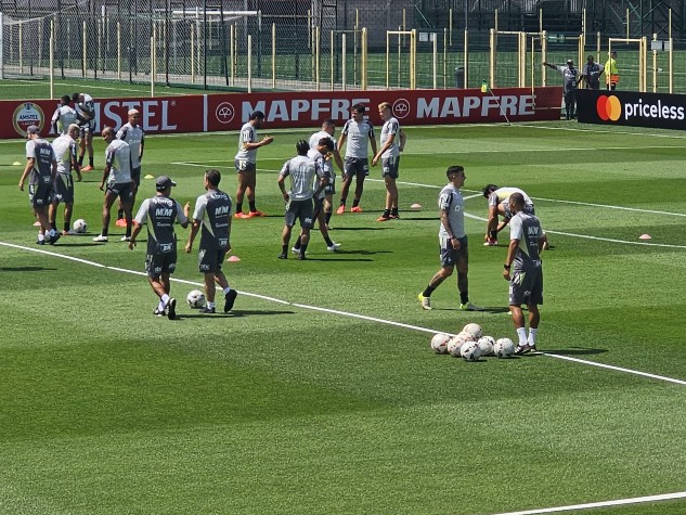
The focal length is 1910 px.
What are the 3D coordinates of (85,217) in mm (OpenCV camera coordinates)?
(-4923, -761, 36912)

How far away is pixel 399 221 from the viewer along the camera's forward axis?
35820mm

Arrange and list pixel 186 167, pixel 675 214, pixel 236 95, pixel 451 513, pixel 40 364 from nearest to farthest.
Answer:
pixel 451 513
pixel 40 364
pixel 675 214
pixel 186 167
pixel 236 95

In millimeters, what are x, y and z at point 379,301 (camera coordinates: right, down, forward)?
(509, 614, 26414)

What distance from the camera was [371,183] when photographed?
4242cm

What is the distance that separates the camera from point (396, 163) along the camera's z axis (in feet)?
117

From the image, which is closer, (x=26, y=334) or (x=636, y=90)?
(x=26, y=334)

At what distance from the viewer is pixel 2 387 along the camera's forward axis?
2069cm

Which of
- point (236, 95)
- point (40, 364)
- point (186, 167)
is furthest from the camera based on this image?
point (236, 95)

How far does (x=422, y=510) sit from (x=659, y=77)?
2434 inches

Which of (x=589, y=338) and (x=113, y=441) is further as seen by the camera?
(x=589, y=338)

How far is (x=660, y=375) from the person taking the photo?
2112cm

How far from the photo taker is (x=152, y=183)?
42.1 m

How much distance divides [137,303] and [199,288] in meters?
0.95

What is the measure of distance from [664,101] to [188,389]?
40171mm

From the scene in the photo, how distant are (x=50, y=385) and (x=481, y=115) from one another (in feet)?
135

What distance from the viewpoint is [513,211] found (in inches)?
873

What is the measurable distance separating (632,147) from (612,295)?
25.6 metres

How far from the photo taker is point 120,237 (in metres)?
33.8

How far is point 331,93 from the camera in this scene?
190 ft

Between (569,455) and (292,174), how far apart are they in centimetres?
1338

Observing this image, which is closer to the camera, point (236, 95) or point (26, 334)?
point (26, 334)

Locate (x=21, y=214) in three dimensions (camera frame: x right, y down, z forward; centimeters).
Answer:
(-625, -84, 3765)
